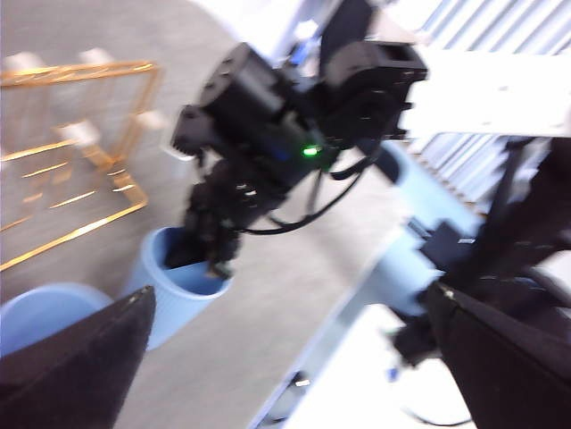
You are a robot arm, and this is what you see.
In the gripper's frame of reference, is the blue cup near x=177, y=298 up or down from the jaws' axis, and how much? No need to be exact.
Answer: Down: 12 centimeters.
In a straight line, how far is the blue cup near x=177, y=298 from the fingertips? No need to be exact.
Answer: ~24 centimeters.
